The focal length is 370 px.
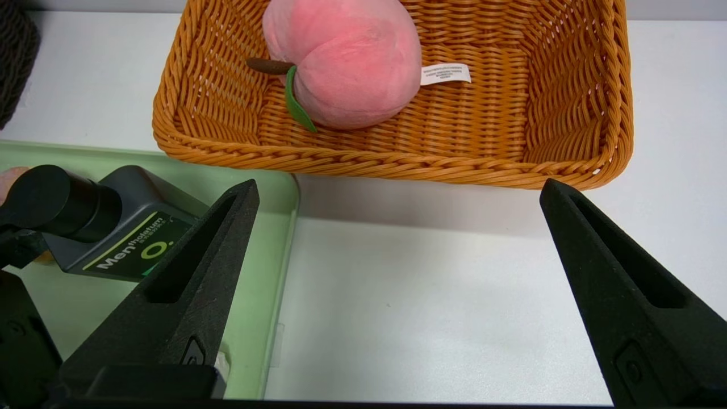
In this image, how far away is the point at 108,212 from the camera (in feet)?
0.63

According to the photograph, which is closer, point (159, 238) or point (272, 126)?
point (159, 238)

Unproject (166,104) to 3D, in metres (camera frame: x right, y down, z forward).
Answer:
(-0.134, -0.069, 0.245)

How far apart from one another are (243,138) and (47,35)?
11.75 inches

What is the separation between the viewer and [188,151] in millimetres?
232

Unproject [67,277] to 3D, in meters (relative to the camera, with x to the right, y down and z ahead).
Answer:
(-0.250, 0.059, 0.305)

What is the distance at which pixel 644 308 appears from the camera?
0.07m

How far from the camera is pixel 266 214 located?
30.6cm

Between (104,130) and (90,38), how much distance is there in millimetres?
121

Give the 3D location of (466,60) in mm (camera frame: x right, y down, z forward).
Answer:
(86, -125, 314)

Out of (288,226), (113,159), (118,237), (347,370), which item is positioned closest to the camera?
(118,237)

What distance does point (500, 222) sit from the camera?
28.8cm

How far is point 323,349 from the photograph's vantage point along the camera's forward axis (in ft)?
0.89

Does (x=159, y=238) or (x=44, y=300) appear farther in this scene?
(x=44, y=300)

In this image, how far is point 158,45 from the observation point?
1.235ft

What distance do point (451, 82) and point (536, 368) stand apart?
23.0 centimetres

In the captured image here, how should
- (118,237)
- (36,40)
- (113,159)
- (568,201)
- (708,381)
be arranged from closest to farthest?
(708,381), (568,201), (118,237), (113,159), (36,40)

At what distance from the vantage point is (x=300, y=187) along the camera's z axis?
0.31 m

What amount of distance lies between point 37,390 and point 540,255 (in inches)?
12.47

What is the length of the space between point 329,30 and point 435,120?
11.5 centimetres

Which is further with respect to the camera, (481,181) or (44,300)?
(44,300)

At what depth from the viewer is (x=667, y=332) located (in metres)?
0.07

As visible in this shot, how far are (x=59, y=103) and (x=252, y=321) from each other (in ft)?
1.00
